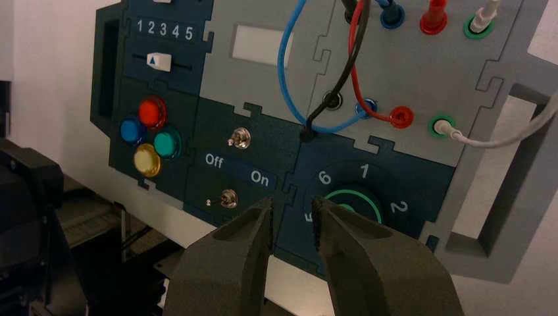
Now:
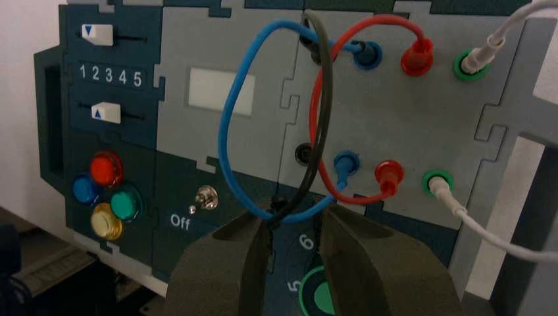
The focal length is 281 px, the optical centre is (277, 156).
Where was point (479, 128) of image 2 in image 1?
[480, 79]
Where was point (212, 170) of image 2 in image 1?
[248, 114]
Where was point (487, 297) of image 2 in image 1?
[476, 237]
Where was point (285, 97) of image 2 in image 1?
[319, 51]
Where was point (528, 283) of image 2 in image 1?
[509, 212]
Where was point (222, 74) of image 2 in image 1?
[265, 31]
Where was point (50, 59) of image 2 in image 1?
[110, 15]
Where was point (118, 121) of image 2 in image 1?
[168, 69]
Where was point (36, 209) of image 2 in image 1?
[71, 161]
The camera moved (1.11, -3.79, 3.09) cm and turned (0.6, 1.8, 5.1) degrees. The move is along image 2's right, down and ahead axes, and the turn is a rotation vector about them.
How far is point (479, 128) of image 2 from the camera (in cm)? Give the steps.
In image 1: (480, 79)
Lens distortion: small
Corrected for the turn = (480, 79) rotated by (-0.6, -1.8, -5.1) degrees = (459, 67)
Shift in y = 67 - 128 = -61 px
Pixels from centre = 67 - 156 = -89 px
Depth = (focal length * move down - pixels from centre * move ahead) / shift = (281 * (-3.79) - (-89) * 3.09) / (-61) = (-1064.99 - (-275.01)) / (-61) = -789.98 / (-61) = 13.0 cm
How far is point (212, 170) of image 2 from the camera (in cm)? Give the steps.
In image 1: (248, 114)
Lens distortion: small
Corrected for the turn = (248, 114) rotated by (-0.6, -1.8, -5.1) degrees = (236, 120)
Shift in y = 120 - 170 = -50 px
Pixels from centre = 120 - 156 = -36 px
Depth = (focal length * move down - pixels from centre * move ahead) / shift = (281 * (-3.79) - (-36) * 3.09) / (-50) = (-1064.99 - (-111.24)) / (-50) = -953.75 / (-50) = 19.1 cm
